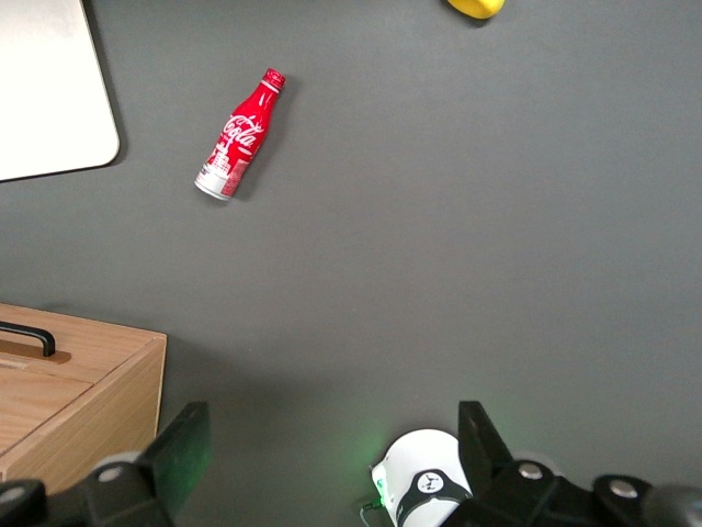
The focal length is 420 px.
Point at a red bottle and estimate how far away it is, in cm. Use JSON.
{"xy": [239, 134], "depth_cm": 55.7}
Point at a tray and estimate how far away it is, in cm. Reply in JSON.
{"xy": [44, 88], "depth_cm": 59.2}
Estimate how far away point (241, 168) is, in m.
0.580
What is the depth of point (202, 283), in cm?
65.1
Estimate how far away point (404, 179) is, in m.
0.621
